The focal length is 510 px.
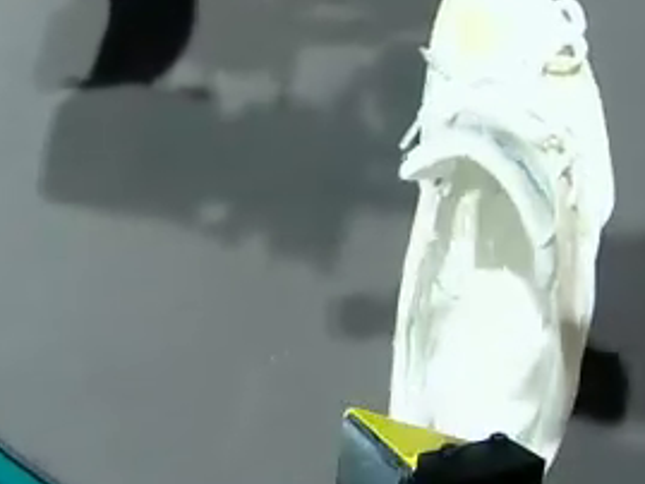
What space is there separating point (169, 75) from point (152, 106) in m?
0.030

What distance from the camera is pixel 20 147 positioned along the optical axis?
462 millimetres

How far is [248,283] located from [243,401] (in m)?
0.081

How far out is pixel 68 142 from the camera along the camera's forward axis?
1.410 ft

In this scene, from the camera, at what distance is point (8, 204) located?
0.459 m

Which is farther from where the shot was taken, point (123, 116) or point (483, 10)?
point (123, 116)

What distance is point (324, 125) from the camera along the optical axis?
1.087 ft

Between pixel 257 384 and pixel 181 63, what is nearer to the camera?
pixel 257 384

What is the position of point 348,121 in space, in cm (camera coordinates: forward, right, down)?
(32.5, 1.9, -7.8)

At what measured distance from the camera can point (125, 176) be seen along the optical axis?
1.296 ft

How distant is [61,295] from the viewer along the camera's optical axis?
41.3 cm

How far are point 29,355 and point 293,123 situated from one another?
336 millimetres

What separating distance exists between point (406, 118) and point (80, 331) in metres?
0.317

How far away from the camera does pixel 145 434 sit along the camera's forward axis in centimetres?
36.2

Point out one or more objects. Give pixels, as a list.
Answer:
- sneaker (504,240)

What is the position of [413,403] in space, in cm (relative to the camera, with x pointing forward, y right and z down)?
(21.4, 4.3, 7.0)

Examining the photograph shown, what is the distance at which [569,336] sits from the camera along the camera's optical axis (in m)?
0.188
